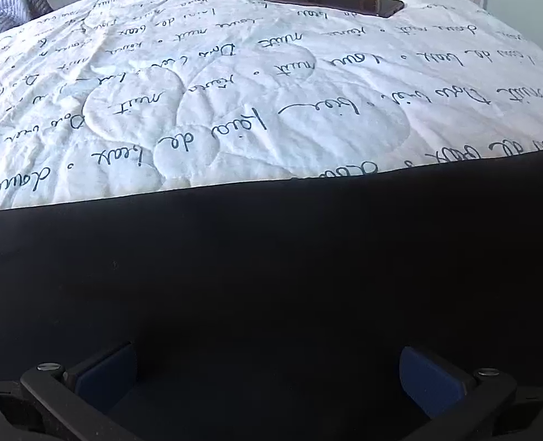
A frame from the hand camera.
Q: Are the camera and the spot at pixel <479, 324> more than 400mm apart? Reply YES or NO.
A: NO
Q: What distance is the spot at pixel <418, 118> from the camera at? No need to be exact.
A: approx. 249mm
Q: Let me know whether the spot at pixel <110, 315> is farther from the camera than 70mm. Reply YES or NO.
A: YES
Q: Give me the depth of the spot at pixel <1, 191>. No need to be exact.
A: approx. 238mm
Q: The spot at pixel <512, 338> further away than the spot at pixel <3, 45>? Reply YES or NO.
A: NO
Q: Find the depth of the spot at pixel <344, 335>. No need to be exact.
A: approx. 150mm
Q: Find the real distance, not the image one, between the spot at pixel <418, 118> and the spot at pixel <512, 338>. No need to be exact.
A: approx. 155mm
